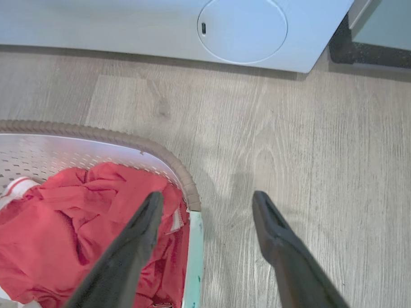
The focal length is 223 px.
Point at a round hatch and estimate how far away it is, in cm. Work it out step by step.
Position in the image: (242, 29)
Endpoints: (199, 32), (287, 32)
Apparent size = 287 - 199 = 88 px
Real size: about 10.6 cm
Depth = focal length * real size / apparent size = 223 * 10.6 / 88 = 26.9 cm
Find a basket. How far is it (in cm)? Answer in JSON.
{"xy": [51, 127], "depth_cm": 21.0}
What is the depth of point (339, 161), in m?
0.330
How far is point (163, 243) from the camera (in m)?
0.264
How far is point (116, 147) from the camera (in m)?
0.215
